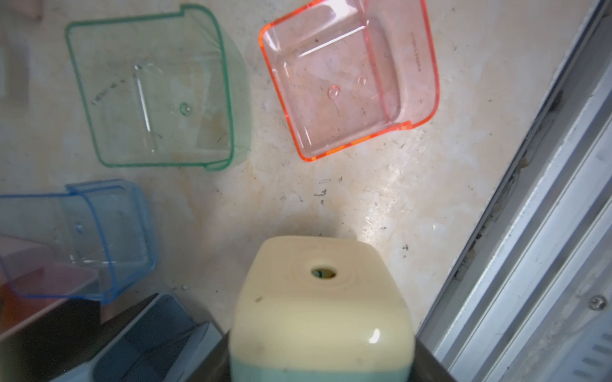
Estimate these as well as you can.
[INFO] the blue tray at (83, 238) left-right relation to gripper: Left
[INFO] lateral and vertical fingertip move to the orange tray at (347, 79): Right 17 mm / up 91 mm
[INFO] lateral correction for the green tray at (155, 89): Left
[INFO] tool-frame up/down offset to the blue tray at (83, 238): Up 16 mm
